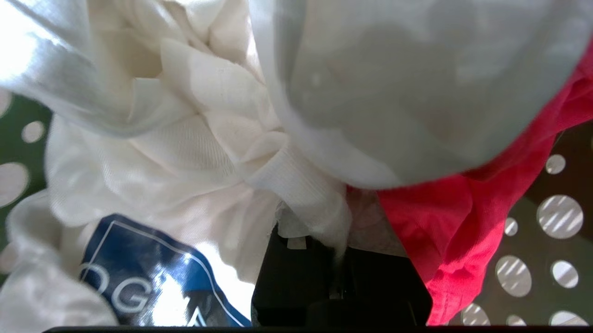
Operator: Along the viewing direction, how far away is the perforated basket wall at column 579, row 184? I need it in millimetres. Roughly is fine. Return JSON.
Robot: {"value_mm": 124}
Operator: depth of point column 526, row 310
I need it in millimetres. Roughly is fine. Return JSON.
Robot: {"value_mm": 134}
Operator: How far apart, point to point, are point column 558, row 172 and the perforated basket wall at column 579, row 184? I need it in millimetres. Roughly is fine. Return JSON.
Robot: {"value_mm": 9}
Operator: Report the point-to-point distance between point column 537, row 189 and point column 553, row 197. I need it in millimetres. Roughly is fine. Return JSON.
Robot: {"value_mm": 6}
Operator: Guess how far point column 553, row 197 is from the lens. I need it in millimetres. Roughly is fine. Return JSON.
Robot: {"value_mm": 130}
